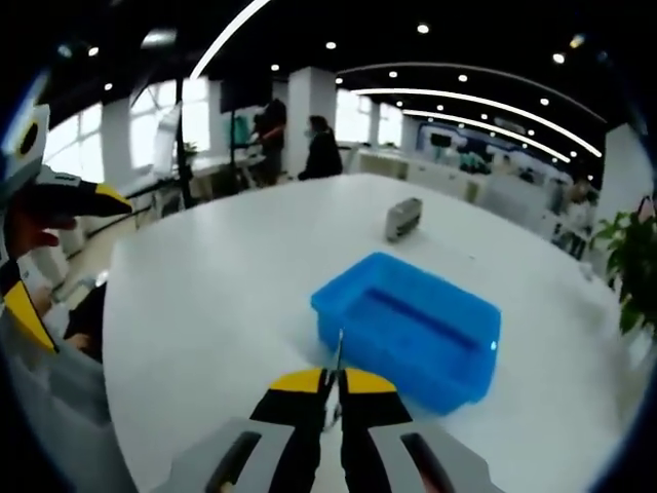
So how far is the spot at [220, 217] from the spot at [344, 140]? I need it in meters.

4.660 metres

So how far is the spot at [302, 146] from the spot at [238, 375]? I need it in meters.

3.560 metres

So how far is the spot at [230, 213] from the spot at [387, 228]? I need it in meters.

0.388 metres

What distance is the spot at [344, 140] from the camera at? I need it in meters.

4.332 metres

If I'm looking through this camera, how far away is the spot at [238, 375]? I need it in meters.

0.167 metres

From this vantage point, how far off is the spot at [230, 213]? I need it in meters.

0.512 metres

